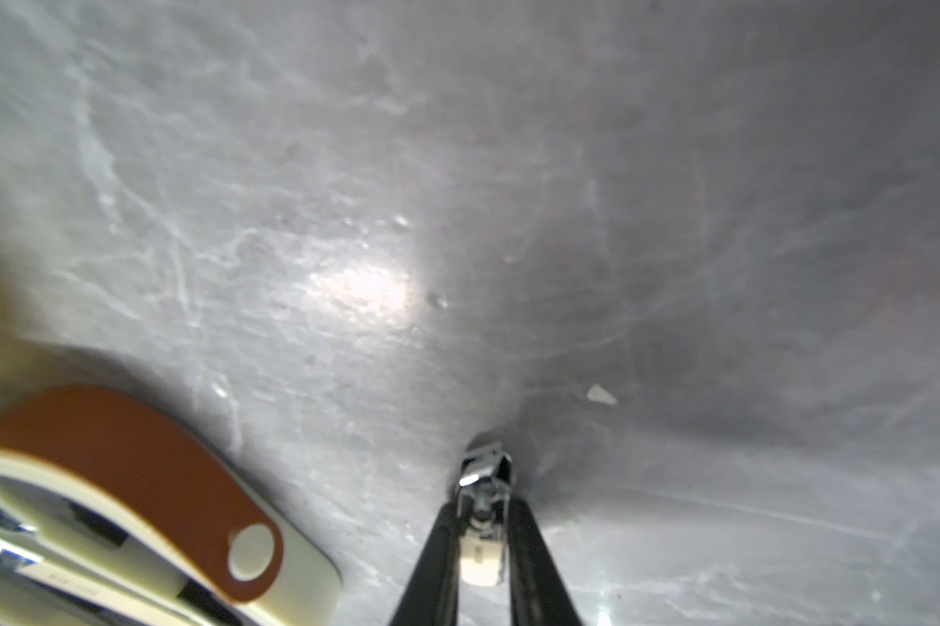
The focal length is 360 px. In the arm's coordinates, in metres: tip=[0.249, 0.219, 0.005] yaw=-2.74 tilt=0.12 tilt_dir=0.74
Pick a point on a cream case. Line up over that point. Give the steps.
Cream case: at (308, 579)
Spot straight below the gripper: (467, 527)
Gap right in the picture ≈ -0.046 m
Gap up in the picture ≈ -0.023 m
Picture right, in the arm's axes = (cos(yaw), sin(yaw)) = (cos(-2.74), sin(-2.74)) = (-0.920, -0.391)
Picture up, in the arm's axes = (-sin(yaw), cos(yaw)) = (0.391, -0.920)
Move = gap right * picture right + gap up * picture up = -0.046 * (-0.920, -0.391) + (-0.023) * (0.391, -0.920) = (0.033, 0.039) m
Goal = tip + move = (0.249, 0.219) + (0.033, 0.039) = (0.282, 0.258) m
Distance to move = sqrt(0.033^2 + 0.039^2) = 0.051 m
Already lined up (within 0.02 m)? 0.051 >= 0.02, so no
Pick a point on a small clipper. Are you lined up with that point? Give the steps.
Small clipper: at (480, 472)
Spot straight below the gripper: (467, 527)
Gap right in the picture ≈ 0.003 m
Gap up in the picture ≈ 0.023 m
Picture right, in the arm's axes = (cos(yaw), sin(yaw)) = (cos(-2.74), sin(-2.74)) = (-0.920, -0.391)
Picture up, in the arm's axes = (-sin(yaw), cos(yaw)) = (0.391, -0.920)
Move = gap right * picture right + gap up * picture up = 0.003 * (-0.920, -0.391) + 0.023 * (0.391, -0.920) = (0.006, -0.022) m
Goal = tip + move = (0.249, 0.219) + (0.006, -0.022) = (0.255, 0.197) m
Distance to move = sqrt(0.006^2 + (-0.022)^2) = 0.023 m
Lined up (within 0.02 m)? 0.023 >= 0.02, so no
